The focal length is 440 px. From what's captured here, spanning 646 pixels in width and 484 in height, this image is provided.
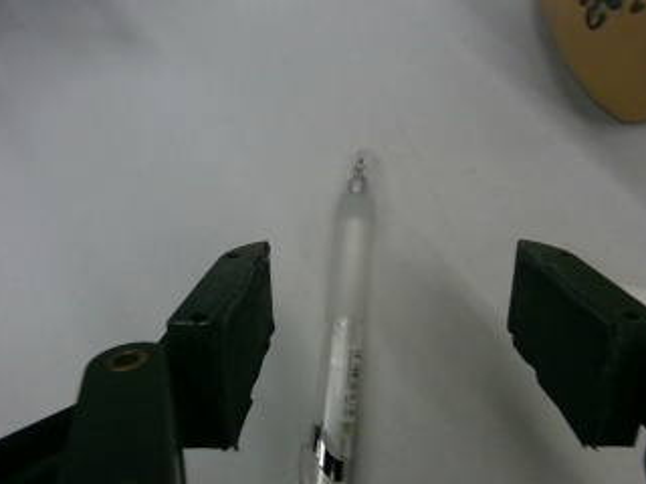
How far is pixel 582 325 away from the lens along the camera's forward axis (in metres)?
0.070

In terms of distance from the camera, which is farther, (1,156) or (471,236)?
(1,156)

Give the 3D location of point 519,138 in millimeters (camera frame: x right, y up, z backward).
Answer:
(66, 35, -142)

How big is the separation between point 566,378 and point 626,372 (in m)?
0.013

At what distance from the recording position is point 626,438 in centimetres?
6.6

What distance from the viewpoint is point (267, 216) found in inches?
5.82

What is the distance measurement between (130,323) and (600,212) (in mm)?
153

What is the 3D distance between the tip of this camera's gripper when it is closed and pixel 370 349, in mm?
33

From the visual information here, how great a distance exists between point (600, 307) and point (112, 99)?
17.4 cm

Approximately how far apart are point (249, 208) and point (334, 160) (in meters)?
0.033

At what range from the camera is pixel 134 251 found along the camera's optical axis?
0.497 feet

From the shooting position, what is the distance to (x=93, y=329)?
5.74 inches

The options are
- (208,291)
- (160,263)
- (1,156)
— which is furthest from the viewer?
(1,156)

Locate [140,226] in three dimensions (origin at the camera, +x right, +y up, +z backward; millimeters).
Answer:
(-62, 5, -154)

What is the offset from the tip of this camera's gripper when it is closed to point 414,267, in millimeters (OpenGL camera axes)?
(12, -1, -24)

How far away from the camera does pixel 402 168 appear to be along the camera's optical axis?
14.5 centimetres

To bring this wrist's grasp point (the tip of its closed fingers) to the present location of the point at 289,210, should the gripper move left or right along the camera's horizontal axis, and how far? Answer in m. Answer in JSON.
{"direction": "left", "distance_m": 0.028}

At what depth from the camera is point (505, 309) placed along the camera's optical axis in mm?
127

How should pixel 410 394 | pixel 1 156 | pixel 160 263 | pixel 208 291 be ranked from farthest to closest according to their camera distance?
pixel 1 156
pixel 160 263
pixel 410 394
pixel 208 291

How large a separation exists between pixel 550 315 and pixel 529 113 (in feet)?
0.296

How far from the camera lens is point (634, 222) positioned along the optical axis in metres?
0.128

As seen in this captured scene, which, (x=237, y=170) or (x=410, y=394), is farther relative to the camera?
(x=237, y=170)

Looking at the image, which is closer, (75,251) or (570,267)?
(570,267)

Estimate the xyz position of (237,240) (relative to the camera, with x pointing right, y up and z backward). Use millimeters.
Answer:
(-28, 0, -147)

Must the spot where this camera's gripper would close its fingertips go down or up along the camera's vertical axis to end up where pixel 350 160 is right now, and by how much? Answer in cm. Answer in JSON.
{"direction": "up", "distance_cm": 3.4}

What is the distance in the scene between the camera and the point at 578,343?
0.233 ft

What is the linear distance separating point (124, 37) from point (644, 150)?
0.195m
